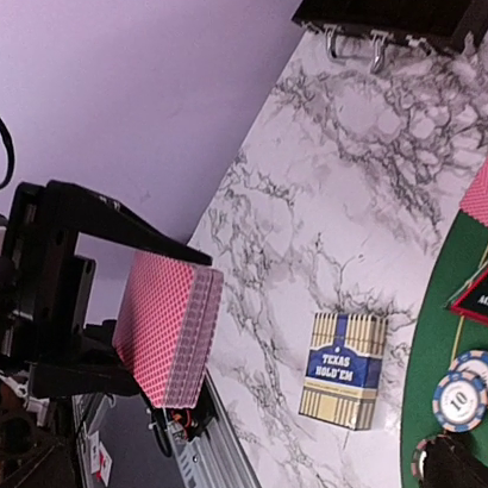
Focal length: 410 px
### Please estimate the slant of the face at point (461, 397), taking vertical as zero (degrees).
88 degrees

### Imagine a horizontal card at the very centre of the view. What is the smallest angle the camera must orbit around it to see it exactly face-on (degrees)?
58 degrees

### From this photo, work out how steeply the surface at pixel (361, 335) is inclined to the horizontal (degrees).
2 degrees

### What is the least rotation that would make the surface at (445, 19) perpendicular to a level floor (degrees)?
74 degrees

